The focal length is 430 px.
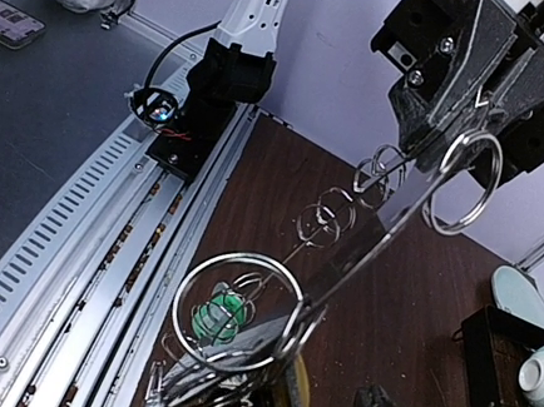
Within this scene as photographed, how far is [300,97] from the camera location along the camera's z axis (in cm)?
73.4

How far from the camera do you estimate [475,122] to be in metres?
0.120

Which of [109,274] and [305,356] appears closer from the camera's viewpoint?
[109,274]

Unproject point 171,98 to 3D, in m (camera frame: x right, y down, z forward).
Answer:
(-0.148, -0.151, 0.594)

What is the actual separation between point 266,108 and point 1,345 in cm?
58.9

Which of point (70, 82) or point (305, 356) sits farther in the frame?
point (70, 82)

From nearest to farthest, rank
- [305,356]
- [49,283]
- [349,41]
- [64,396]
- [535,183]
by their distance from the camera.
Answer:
[64,396], [49,283], [305,356], [349,41], [535,183]

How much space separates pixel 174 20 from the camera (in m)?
0.697

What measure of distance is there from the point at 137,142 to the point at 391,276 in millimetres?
392

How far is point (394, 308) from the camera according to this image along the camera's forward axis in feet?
1.794

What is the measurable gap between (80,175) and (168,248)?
0.126 m

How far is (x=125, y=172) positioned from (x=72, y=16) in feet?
1.135

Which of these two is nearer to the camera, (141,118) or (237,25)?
(237,25)

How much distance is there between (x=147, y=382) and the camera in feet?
1.104

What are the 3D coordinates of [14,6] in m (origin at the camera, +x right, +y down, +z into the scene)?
(-0.408, -0.299, 0.533)

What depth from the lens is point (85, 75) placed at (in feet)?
1.767

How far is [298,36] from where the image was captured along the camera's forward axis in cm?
66.6

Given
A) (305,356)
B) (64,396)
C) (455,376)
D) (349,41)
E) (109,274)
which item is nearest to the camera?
(64,396)

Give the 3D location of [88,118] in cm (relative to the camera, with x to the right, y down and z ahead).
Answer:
(-23.1, -10.4, 49.3)

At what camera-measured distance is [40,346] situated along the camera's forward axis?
0.306 meters

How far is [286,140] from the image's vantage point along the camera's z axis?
2.249ft

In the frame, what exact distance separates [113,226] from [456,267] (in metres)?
0.562

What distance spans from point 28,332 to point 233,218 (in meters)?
0.279
